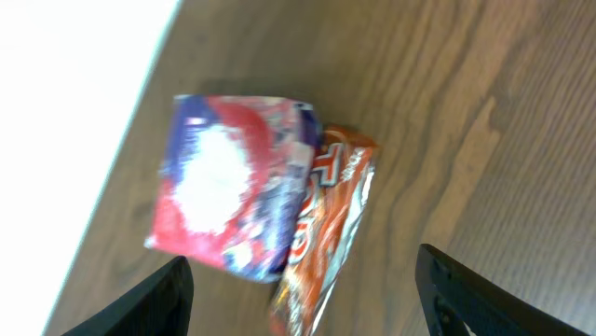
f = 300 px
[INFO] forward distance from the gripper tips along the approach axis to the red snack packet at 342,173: 111 millimeters
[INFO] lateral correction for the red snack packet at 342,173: right
